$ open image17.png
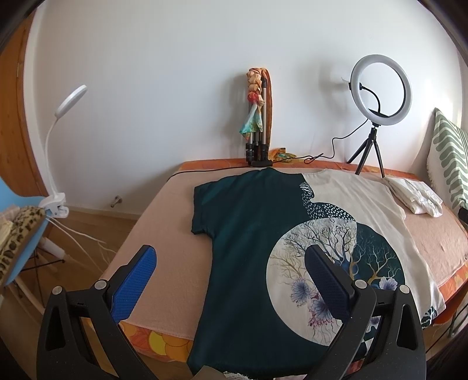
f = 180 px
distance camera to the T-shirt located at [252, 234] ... 322 mm
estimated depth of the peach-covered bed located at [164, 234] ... 342 mm
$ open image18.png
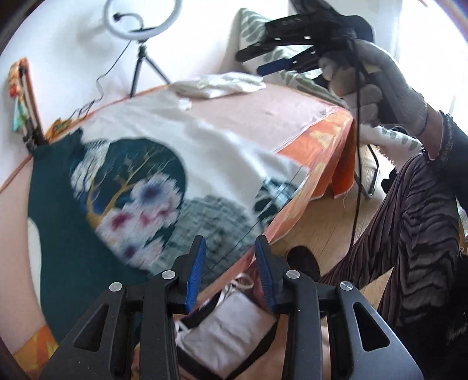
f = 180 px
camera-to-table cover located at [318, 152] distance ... 251 mm
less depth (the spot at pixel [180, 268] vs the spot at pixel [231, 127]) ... the spot at pixel [180, 268]
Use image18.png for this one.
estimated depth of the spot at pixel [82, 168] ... 199 mm
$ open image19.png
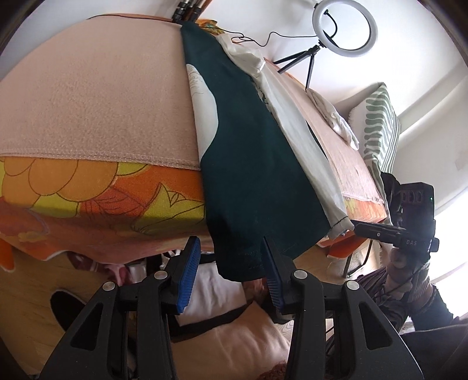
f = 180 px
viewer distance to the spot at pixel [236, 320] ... 350 mm
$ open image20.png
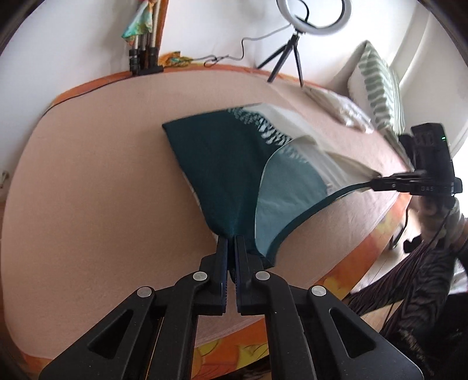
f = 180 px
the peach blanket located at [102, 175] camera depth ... 170 mm
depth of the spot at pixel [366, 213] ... 240 mm
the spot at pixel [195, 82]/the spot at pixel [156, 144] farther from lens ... the spot at pixel [195, 82]
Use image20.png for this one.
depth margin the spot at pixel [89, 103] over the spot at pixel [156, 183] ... 59 mm
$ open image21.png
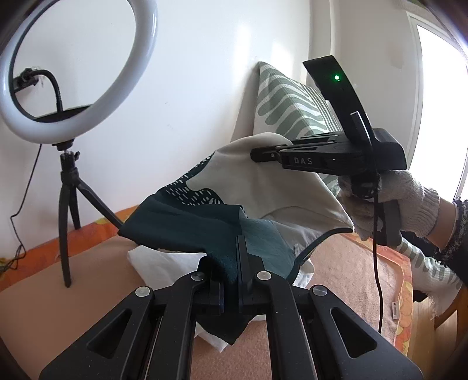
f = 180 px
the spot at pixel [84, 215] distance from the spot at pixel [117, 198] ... 91 mm
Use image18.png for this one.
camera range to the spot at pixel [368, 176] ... 717 mm
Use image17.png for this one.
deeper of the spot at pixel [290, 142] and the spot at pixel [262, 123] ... the spot at pixel [290, 142]
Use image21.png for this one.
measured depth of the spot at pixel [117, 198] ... 349 mm
